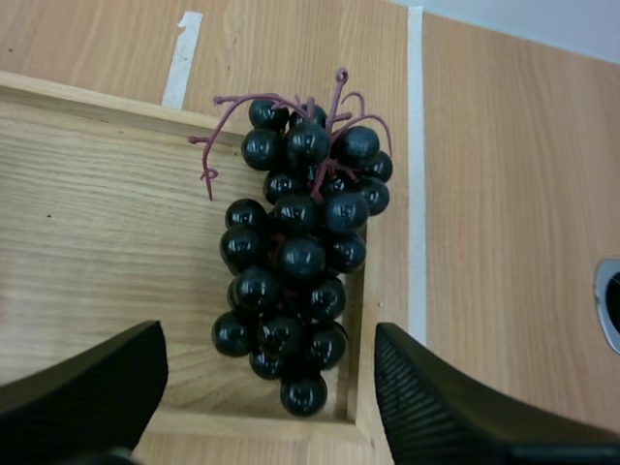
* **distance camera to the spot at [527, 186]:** 0.276 metres.
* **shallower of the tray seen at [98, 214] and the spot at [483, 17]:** The tray seen at [98, 214].
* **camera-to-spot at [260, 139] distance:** 0.177 metres.
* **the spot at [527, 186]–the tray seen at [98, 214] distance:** 0.284 metres.
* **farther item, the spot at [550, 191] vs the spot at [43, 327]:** The spot at [550, 191].
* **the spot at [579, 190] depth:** 0.286 metres.
